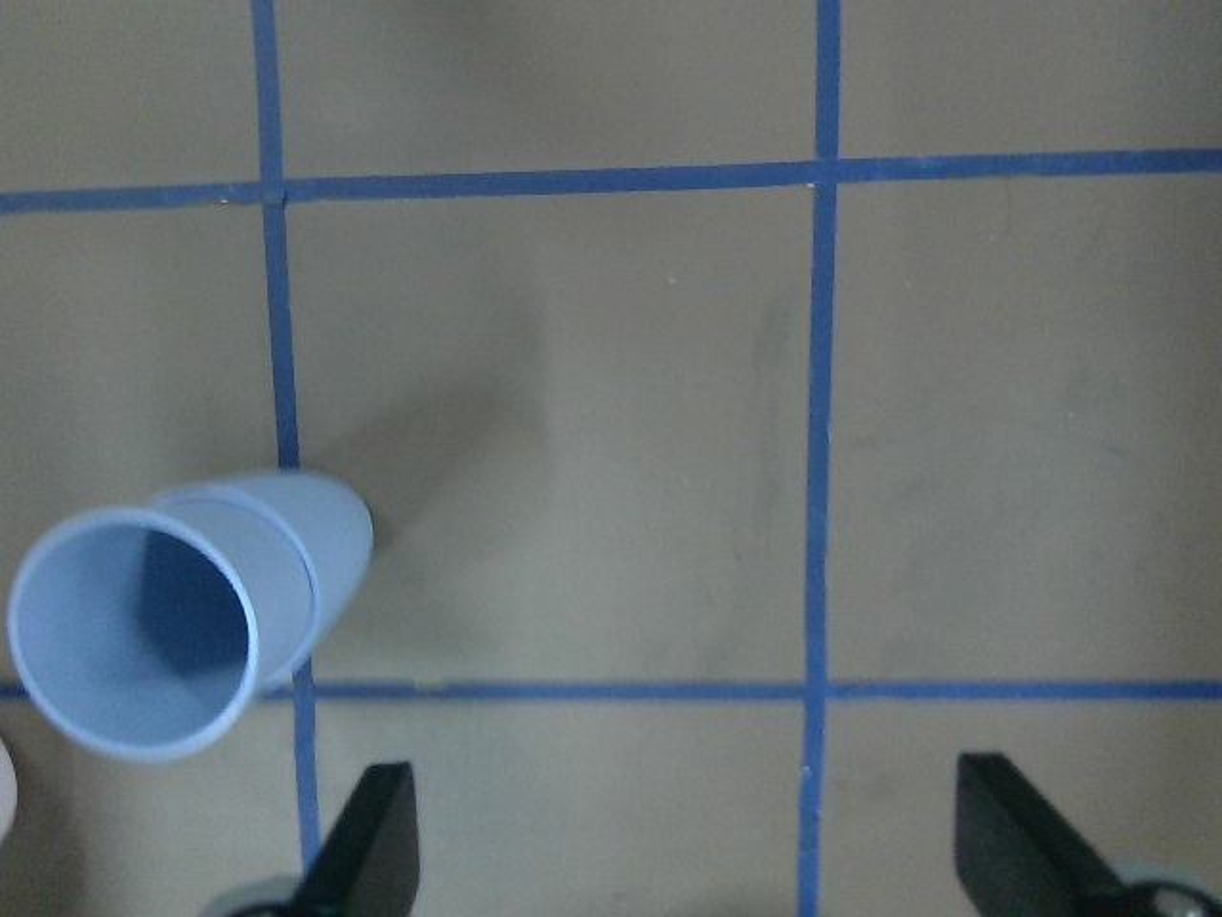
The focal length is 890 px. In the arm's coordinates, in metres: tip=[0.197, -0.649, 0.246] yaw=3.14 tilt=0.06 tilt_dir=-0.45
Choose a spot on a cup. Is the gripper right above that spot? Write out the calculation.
Cup: pixel (159, 612)
Spot straight below the gripper: (671, 537)
Gap right in the image ≈ -0.195 m
Gap up in the image ≈ -0.012 m
Image right, in the arm's axes = (cos(yaw), sin(yaw)) = (cos(3.14), sin(3.14)) = (-1.000, 0.002)
Image up, in the arm's axes = (-sin(yaw), cos(yaw)) = (-0.002, -1.000)
Move = gap right × image right + gap up × image up = -0.195 × (-1.000, 0.002) + (-0.012) × (-0.002, -1.000) = (0.195, 0.012) m
New position = tip + move = (0.197, -0.649) + (0.195, 0.012) = (0.392, -0.637) m
Length of the move = √(0.195² + 0.012²) = 0.195 m
Lined up (within 0.02 m)? 0.195 ≥ 0.02, so no
